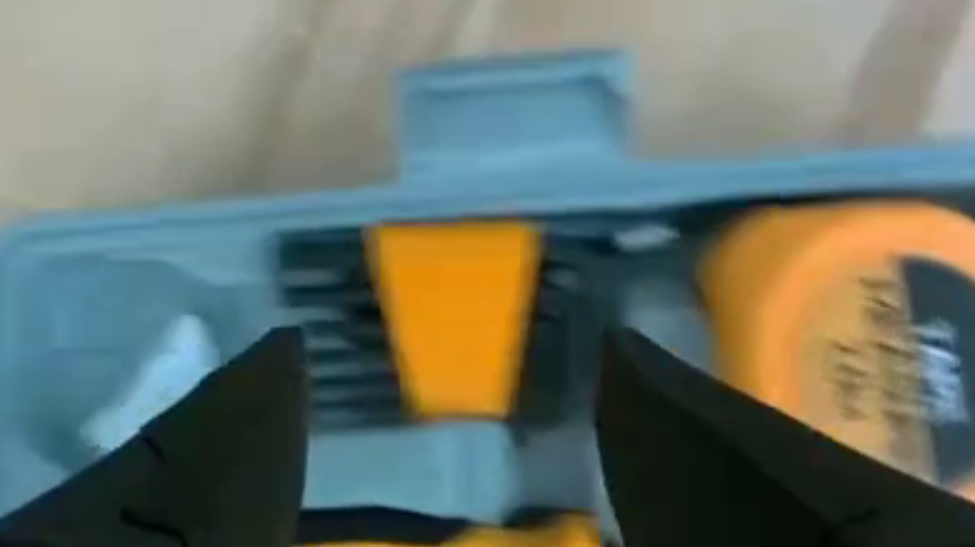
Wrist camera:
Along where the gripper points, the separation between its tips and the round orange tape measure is 3 cm.
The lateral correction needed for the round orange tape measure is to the right.
